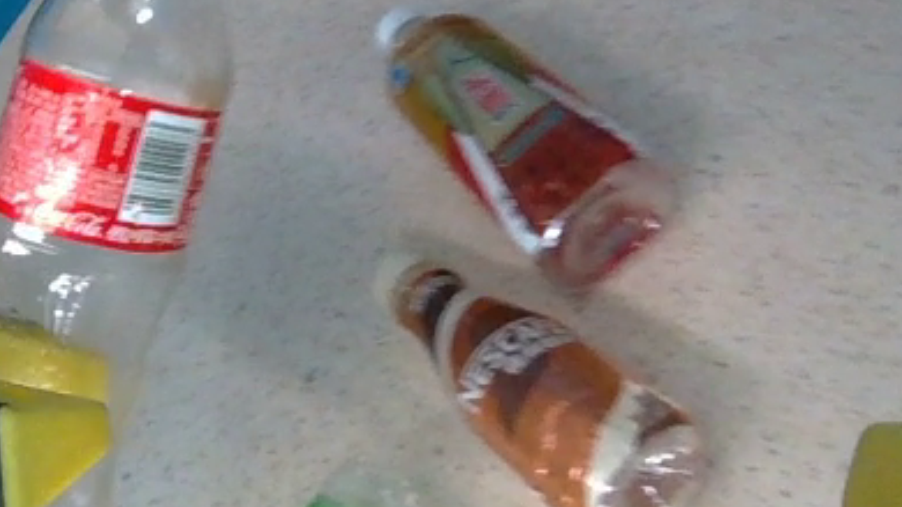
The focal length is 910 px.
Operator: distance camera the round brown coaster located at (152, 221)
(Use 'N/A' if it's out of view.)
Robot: N/A
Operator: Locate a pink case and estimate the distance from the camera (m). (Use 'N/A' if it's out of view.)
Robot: N/A
